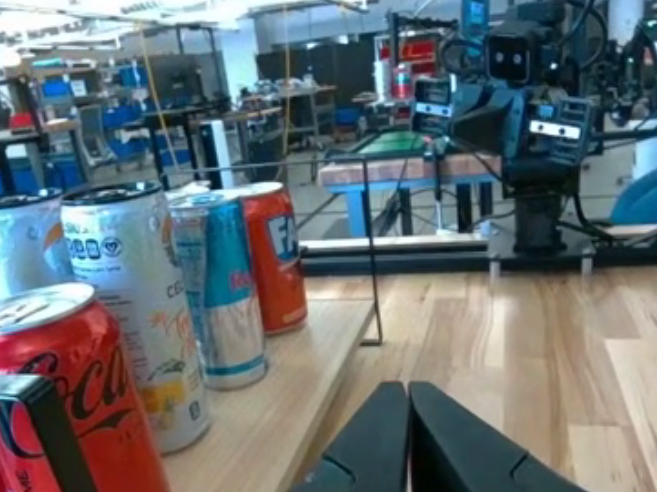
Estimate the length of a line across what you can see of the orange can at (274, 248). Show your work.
Actual size ≈ 12.3 cm
Opposite edges: (264, 182), (287, 328)
Apparent size = √((287 - 264)² + (328 - 182)²) = 148 px
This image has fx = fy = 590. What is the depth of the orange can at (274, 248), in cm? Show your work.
Depth = focal length · actual size / apparent size = 590 · 12.3 / 148 = 49.0 cm
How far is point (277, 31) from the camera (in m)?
4.100
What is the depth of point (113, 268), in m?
0.305
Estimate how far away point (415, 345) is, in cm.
56.9
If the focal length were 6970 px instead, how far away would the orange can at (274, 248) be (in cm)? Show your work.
Depth = focal length · actual size / apparent size = 6970 · 12.3 / 148 = 579.3 cm
